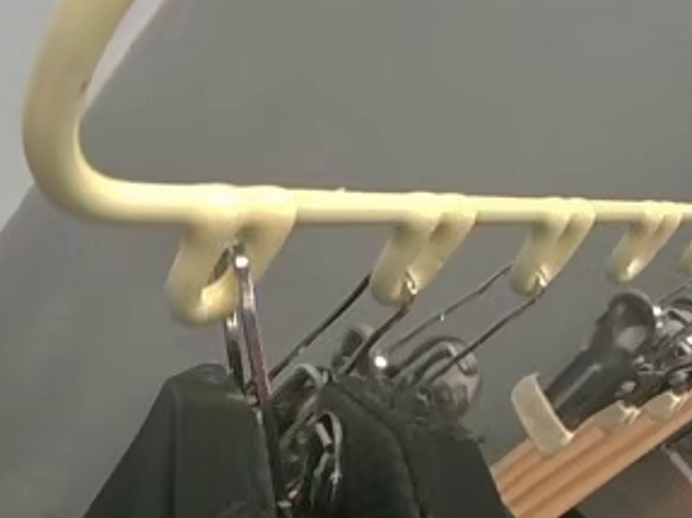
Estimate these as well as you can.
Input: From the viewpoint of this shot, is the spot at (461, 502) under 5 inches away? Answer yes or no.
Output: yes
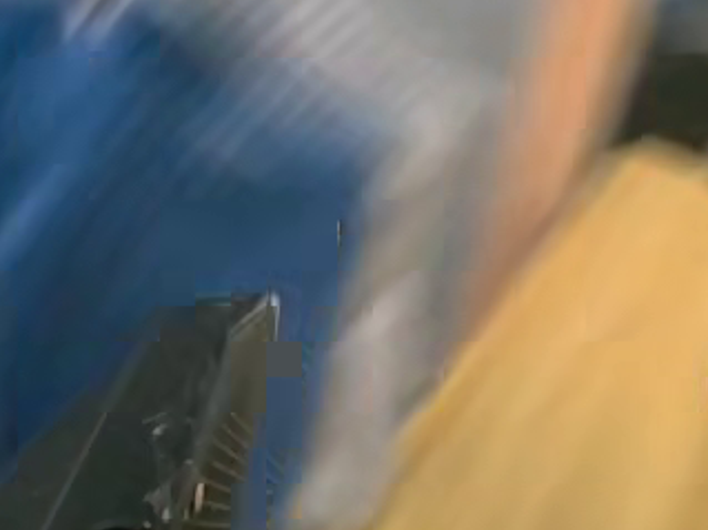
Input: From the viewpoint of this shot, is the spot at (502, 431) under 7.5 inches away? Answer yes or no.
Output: no
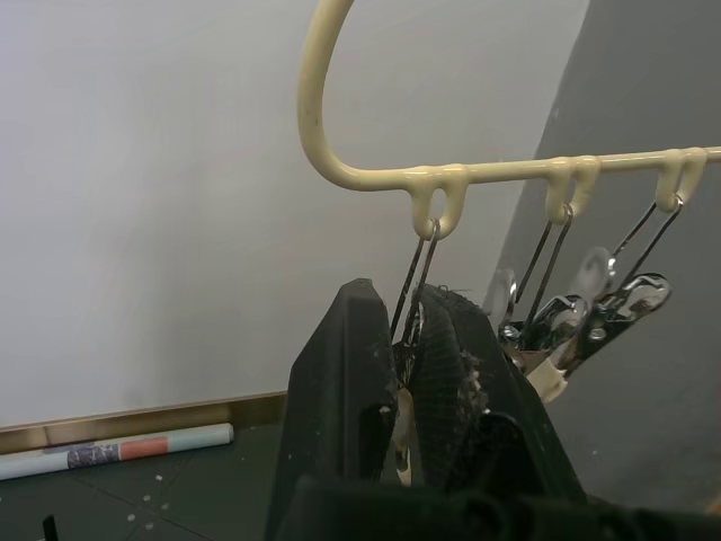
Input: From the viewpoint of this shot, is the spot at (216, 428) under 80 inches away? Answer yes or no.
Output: yes
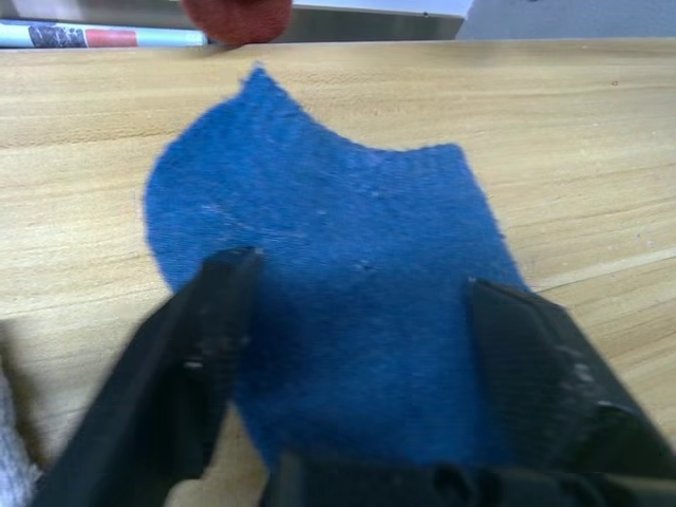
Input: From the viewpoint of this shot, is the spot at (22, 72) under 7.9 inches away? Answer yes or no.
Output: yes
